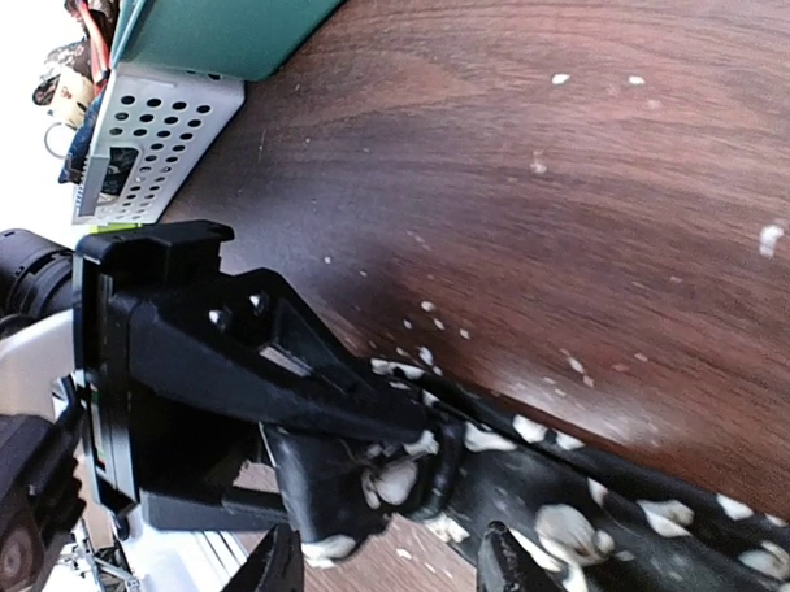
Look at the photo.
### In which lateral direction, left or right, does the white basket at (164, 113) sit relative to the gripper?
left

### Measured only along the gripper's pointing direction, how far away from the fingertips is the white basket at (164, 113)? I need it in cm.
17.9

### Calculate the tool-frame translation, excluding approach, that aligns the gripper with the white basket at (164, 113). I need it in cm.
left by 12.6, then up by 10.4

